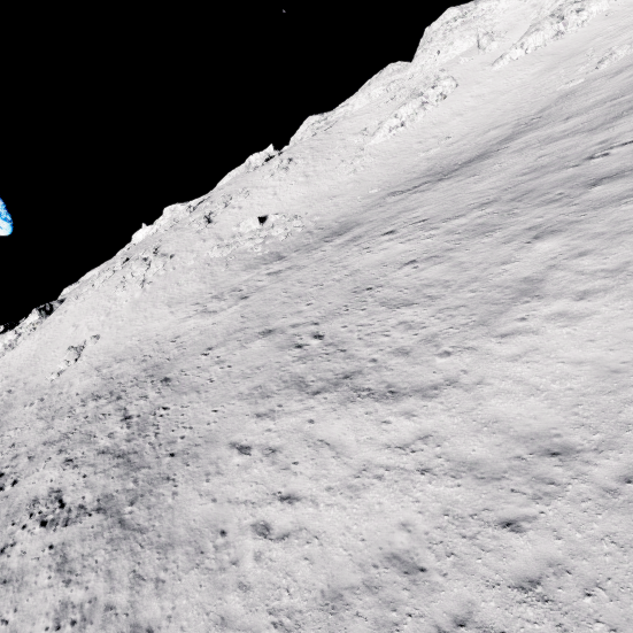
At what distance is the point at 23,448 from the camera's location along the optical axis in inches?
929

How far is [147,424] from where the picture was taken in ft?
58.3

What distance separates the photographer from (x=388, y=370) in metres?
12.9

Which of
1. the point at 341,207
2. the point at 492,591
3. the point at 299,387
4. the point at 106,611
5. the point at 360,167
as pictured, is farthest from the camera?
the point at 360,167

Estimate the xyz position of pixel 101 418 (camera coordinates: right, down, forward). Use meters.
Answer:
(-12.02, 5.76, 21.08)

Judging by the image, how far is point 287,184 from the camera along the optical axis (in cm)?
4583

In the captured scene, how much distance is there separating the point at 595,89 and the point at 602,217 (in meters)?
22.5

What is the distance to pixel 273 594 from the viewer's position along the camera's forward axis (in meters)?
8.44

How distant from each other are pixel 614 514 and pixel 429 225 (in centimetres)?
1704

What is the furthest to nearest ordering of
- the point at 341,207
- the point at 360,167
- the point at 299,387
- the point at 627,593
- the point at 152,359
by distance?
1. the point at 360,167
2. the point at 341,207
3. the point at 152,359
4. the point at 299,387
5. the point at 627,593

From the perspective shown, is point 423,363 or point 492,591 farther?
point 423,363

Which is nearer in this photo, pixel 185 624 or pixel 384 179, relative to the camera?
pixel 185 624

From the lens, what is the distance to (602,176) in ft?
50.7

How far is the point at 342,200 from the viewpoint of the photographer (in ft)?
123

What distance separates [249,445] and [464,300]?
965 cm

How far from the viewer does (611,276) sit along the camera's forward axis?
1089cm

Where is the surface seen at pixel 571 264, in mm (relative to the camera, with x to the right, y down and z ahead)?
(8707, -1757, 12188)

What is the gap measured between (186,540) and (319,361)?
7663mm

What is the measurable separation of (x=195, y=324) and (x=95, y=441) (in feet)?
35.3

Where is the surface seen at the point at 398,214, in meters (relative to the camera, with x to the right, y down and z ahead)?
(5.85, -7.26, 26.15)

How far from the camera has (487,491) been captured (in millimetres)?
7996

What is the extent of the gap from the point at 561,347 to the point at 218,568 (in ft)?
36.3
